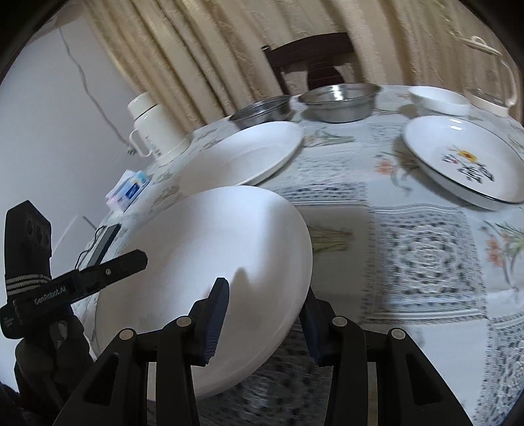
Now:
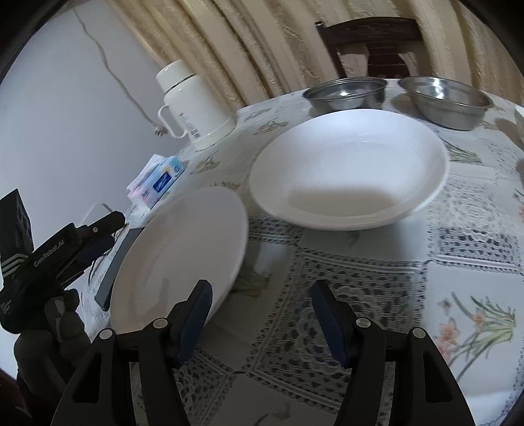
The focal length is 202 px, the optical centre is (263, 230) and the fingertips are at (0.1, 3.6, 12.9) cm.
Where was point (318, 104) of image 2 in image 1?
[236, 125]
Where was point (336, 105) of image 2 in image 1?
[246, 124]
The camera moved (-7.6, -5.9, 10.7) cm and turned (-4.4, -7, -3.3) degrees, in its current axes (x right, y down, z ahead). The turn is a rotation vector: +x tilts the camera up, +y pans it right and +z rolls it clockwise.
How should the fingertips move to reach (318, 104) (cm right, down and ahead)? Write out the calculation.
Same point in image 1: (236, 125)
Lens distortion: too large to triangulate
Depth by eye ≈ 24.0 cm
Right of the camera ≈ 7.8 cm
Down from the camera ≈ -18.0 cm
From the fingertips = (right, down, depth) - fingertips = (7.8, -18.0, 24.0) - (0.1, 3.6, 12.9) = (7.7, -21.6, 11.1) cm
Is that point where the fingertips would close? no
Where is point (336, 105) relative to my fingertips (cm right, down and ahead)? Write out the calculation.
Same point in image 1: (246, 124)
Lens distortion: too large to triangulate
Depth by eye ≈ 22.1 cm
Right of the camera ≈ 9.8 cm
Down from the camera ≈ -16.9 cm
From the fingertips = (right, down, depth) - fingertips = (9.8, -16.9, 22.1) - (0.1, 3.6, 12.9) = (9.7, -20.5, 9.2) cm
Is that point where the fingertips would close? no
